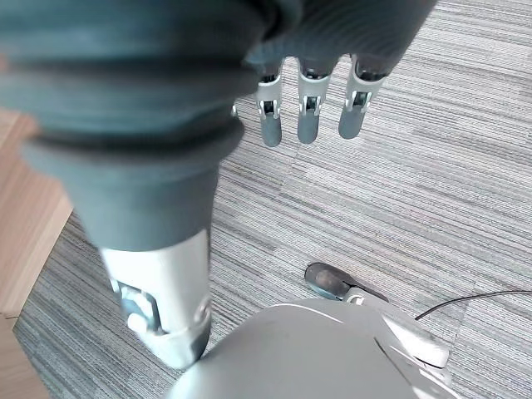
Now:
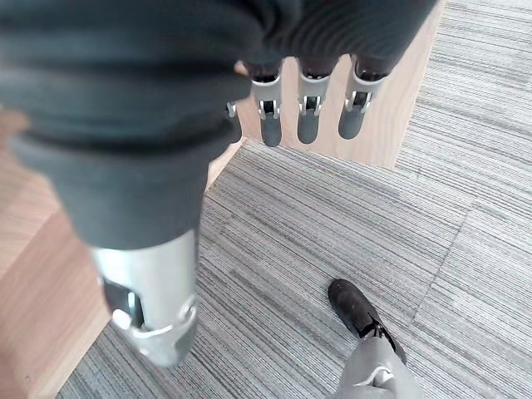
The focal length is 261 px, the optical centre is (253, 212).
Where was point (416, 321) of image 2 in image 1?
[279, 192]
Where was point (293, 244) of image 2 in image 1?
hidden
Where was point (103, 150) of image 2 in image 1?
on the gripper
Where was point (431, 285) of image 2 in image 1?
[290, 164]
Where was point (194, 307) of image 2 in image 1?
on the gripper
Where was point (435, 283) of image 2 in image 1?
[293, 162]
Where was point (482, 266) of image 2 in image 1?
[327, 143]
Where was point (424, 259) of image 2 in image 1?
[285, 146]
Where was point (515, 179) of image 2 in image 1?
hidden
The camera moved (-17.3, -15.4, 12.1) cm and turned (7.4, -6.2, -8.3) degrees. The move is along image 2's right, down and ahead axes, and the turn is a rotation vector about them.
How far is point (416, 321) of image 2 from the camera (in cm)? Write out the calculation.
Match in image 1: (279, 192)
Lens distortion: small
Without the rotation = (279, 192) rotated by (-7.4, 6.2, 8.3) degrees = (308, 232)
Disparity in x = 308 − 416 = -108 px
Pixels from centre = 308 − 253 = 55 px
Depth = (focal length × move right − pixels from centre × move ahead) ÷ disparity = (261 × (-17.3) − 55 × 12.1) ÷ (-108) = (-4515.3 − 665.5) ÷ (-108) = -5180.8 ÷ (-108) = 48.0 cm
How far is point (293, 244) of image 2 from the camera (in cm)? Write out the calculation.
Match in image 1: hidden, so can't triangulate
Estimated depth ≈ 58.8 cm
